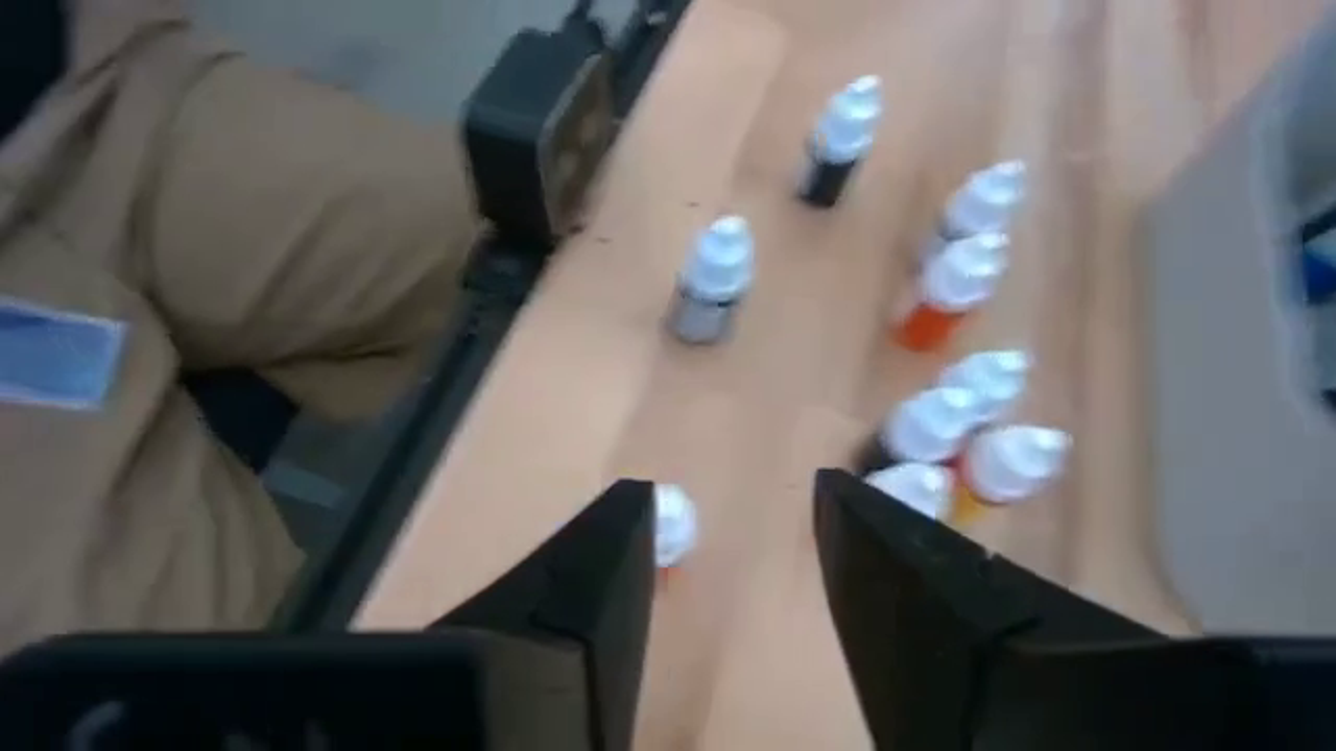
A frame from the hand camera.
[request] how wide would u say the orange small bottle at pixel (957, 280) is
(Unit: cm) A rough figure will do.
[reply] roughly 2 cm
[request] What does the orange small bottle at pixel (957, 280) measure lengthwise (cm)? A rough figure will do.
[reply] roughly 5 cm
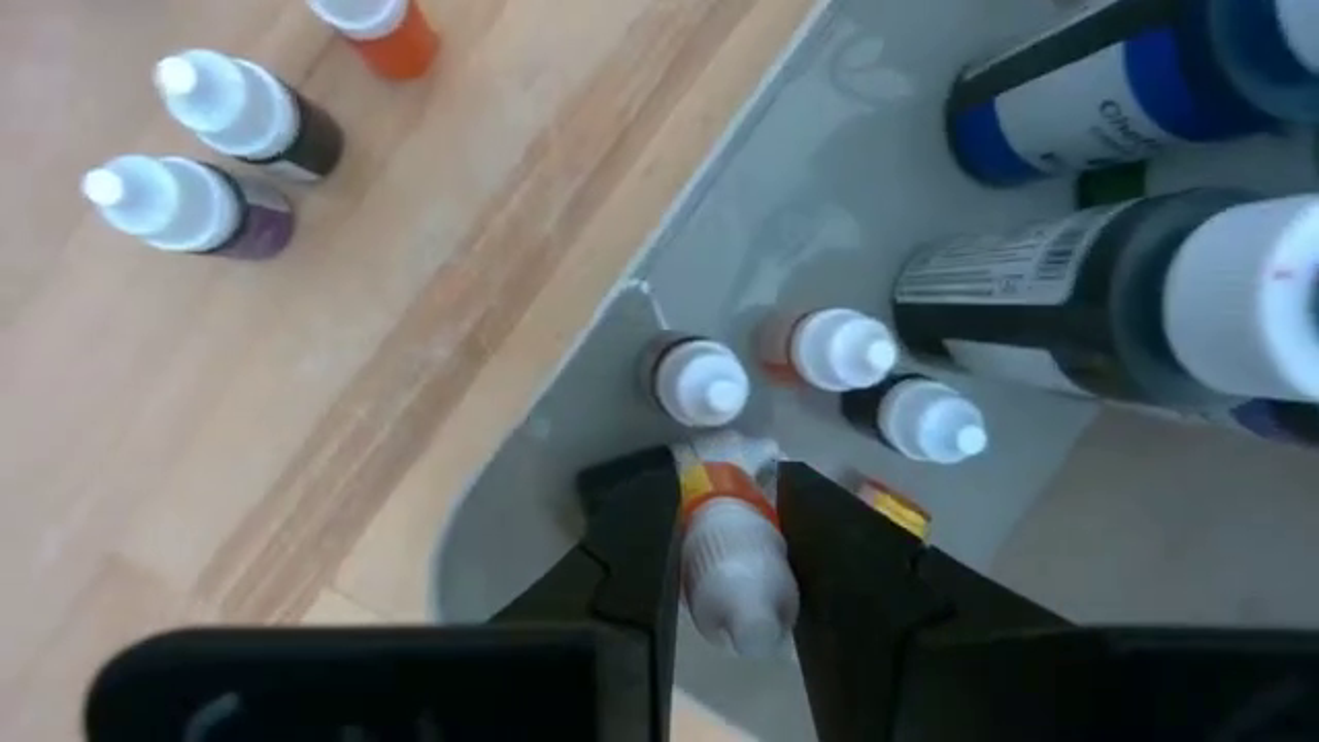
[request] What does the small white-capped bottle at pixel (194, 209) measure lengthwise (cm)? A rough figure will do.
[reply] roughly 4 cm
